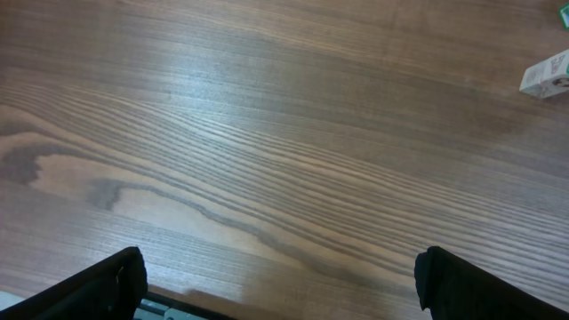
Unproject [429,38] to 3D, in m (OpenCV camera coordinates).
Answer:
(0.182, -0.153, 0.359)

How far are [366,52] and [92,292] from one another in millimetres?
372

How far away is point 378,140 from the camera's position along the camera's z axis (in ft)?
1.175

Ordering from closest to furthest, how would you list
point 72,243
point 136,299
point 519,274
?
point 136,299, point 519,274, point 72,243

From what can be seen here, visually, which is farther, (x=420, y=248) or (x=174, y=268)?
(x=174, y=268)

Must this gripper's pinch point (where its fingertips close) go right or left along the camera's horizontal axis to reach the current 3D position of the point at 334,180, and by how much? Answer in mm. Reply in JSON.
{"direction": "right", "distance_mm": 63}

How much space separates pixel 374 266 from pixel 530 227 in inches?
7.43

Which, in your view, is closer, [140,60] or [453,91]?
[453,91]

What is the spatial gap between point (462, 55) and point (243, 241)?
1.178 feet

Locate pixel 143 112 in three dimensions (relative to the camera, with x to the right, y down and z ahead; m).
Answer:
(-0.189, -0.065, 0.385)

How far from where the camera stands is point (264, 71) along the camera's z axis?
37.4 cm

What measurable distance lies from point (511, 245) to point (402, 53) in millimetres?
266

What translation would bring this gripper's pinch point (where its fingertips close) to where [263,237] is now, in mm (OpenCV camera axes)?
(-26, 63, 268)

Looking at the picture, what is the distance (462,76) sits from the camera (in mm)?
354

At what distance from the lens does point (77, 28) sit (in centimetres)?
39.8

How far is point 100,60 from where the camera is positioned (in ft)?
1.289

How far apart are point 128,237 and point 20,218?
158 millimetres

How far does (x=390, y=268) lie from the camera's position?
0.348m

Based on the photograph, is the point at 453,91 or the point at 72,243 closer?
the point at 453,91

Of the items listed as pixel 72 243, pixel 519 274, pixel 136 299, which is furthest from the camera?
pixel 72 243

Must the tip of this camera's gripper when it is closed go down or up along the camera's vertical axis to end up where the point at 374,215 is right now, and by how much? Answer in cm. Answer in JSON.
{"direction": "down", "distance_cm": 3.3}

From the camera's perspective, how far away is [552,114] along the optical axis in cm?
34.3

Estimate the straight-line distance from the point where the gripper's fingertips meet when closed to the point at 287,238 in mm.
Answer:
273

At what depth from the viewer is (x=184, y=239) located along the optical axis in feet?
1.218

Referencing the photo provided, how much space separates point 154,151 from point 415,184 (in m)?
0.336

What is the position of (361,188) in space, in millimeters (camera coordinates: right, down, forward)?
(94, 35, 357)

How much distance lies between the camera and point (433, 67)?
35.7cm
